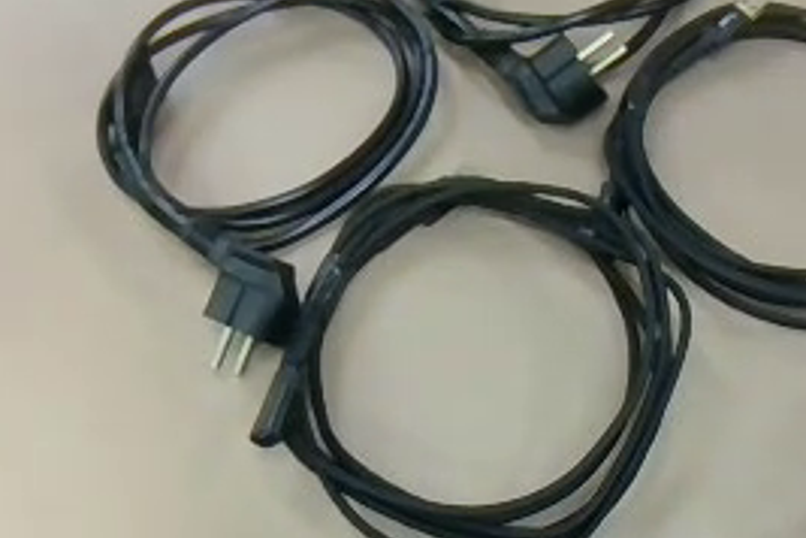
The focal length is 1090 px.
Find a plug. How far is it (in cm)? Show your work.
Position in the image: (258, 294)
Endpoints: (206, 308), (297, 313)
Size in the image = √((297 − 206)² + (313 − 308)²) = 91 px
Actual size ≈ 3.8 cm
Depth = focal length × actual size ÷ size in the image = 1090 × 3.8 ÷ 91 = 45.5 cm
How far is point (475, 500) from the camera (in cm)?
42.7
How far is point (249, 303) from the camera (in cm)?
43.5
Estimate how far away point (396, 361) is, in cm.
45.4
